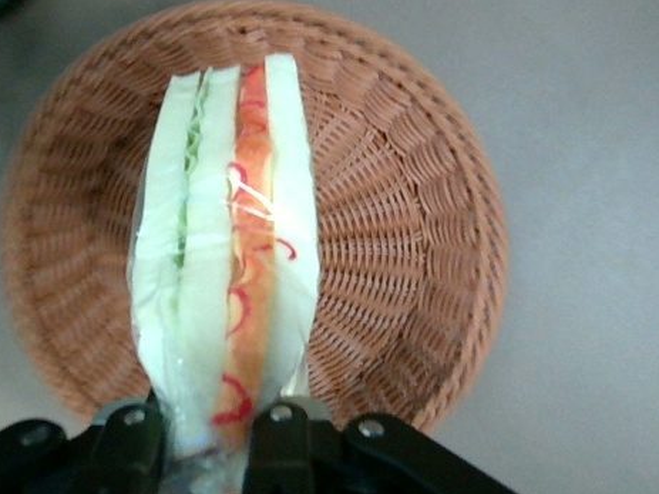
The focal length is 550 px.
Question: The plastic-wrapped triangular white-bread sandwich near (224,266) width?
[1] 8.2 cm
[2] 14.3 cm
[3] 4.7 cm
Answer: 3

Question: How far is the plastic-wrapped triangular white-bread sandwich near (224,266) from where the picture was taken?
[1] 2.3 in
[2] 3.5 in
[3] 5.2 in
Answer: 3

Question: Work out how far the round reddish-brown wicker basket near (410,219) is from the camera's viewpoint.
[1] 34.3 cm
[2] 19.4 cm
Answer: 1

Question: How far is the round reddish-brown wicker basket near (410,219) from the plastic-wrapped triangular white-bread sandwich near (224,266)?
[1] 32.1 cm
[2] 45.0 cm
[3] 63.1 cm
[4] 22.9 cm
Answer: 4

